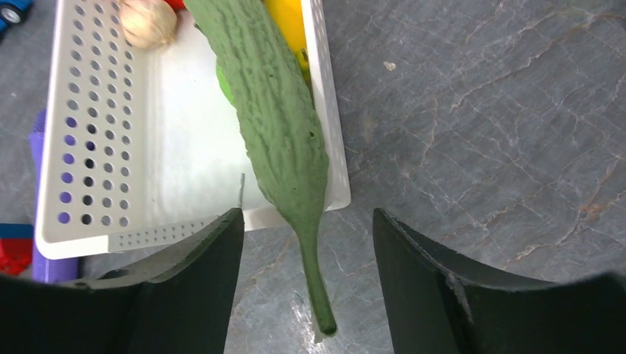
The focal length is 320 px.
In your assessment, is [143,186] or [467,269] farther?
[143,186]

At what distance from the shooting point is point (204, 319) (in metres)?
0.10

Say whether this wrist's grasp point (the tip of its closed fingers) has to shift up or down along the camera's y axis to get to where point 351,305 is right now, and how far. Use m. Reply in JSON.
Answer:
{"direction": "down", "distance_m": 0.071}

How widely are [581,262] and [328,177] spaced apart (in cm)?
16.0

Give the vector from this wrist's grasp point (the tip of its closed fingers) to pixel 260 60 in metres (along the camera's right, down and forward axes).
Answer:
(-0.022, -0.073, 0.001)

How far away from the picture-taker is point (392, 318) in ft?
0.38

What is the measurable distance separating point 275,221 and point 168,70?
23.7 centimetres

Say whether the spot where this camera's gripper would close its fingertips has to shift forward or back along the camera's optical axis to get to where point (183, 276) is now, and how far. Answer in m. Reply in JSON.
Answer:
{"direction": "back", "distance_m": 0.071}

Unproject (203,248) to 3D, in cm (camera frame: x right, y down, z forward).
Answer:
(-3.2, 2.1, 9.4)

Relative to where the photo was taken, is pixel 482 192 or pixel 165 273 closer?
pixel 165 273

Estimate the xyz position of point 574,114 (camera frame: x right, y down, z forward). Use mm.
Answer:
(164, -39, 197)

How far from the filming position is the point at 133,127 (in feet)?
0.96

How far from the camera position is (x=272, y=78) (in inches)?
5.86

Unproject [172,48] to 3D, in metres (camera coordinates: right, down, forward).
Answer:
(-0.139, -0.130, 0.318)

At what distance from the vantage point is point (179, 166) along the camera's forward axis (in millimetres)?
286

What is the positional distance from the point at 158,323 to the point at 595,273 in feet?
0.73

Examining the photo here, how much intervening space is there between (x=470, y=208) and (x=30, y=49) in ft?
1.77

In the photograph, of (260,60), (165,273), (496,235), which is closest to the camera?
(165,273)

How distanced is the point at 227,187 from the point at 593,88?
0.26m

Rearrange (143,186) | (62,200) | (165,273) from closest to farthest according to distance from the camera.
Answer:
(165,273)
(62,200)
(143,186)

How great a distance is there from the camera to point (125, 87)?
0.963 ft

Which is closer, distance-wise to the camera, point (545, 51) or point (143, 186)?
point (545, 51)

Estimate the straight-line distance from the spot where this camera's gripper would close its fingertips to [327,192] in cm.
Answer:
1.5

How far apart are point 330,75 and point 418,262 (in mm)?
166

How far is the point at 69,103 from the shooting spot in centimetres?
25.1

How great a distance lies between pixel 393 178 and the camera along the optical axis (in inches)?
8.86

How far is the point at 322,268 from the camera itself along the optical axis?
0.23 meters
